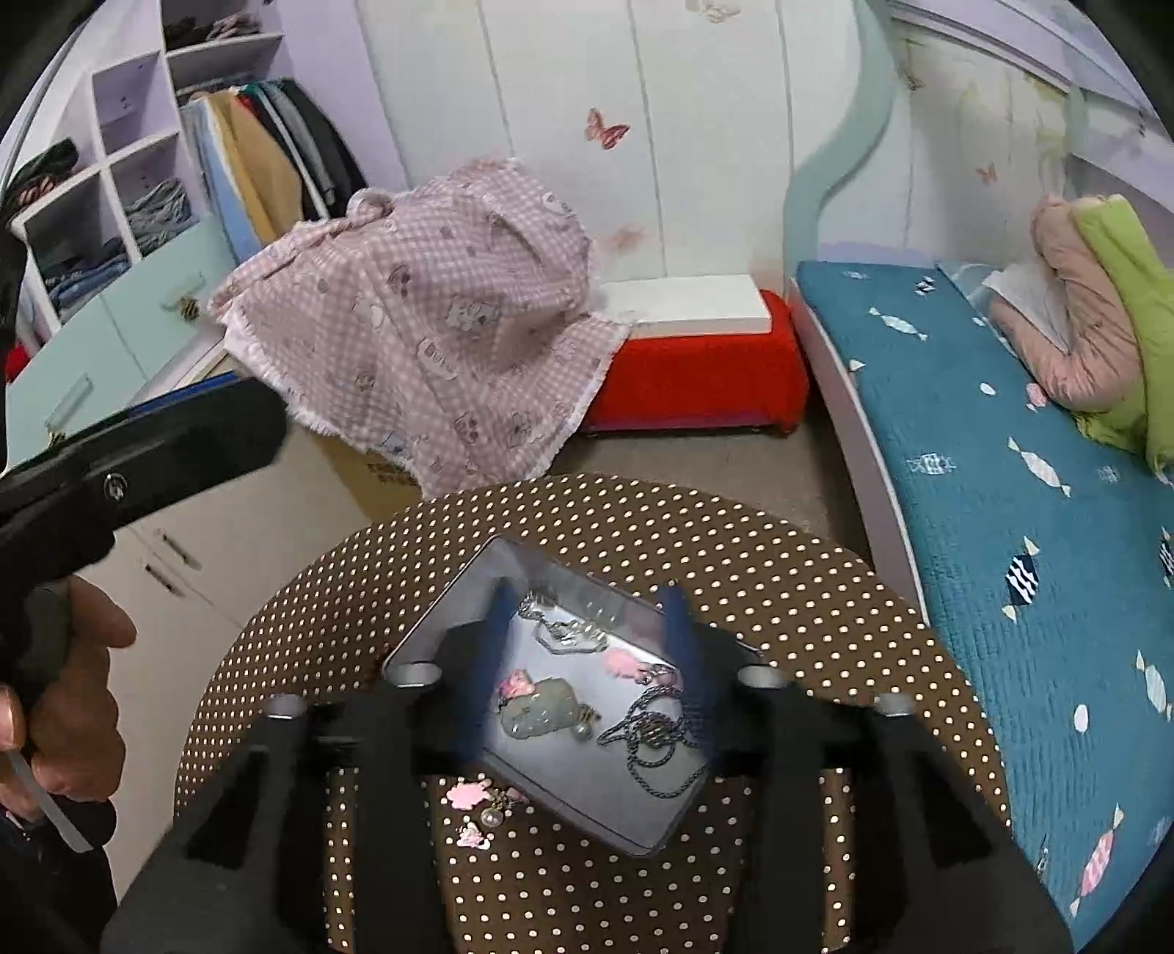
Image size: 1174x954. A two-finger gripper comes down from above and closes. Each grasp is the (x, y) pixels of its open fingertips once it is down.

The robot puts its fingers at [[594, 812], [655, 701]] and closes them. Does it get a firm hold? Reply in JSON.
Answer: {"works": false, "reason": "finger_hits_object"}

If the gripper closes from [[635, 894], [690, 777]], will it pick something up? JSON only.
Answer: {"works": true}

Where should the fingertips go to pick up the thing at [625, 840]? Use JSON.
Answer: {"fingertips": [[568, 846], [597, 782]]}

